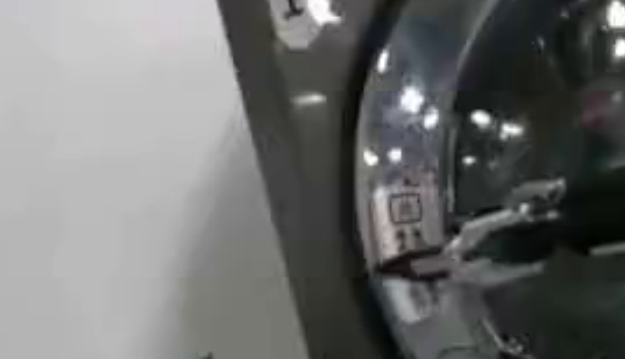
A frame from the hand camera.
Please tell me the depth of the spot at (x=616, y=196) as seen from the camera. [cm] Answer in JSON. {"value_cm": 43.1}
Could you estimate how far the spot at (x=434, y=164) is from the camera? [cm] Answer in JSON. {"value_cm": 56.7}
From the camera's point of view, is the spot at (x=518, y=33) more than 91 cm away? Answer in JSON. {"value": false}
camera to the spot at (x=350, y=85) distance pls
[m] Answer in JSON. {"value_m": 0.596}
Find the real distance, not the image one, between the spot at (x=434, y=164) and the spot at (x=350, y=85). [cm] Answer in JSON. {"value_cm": 9.1}
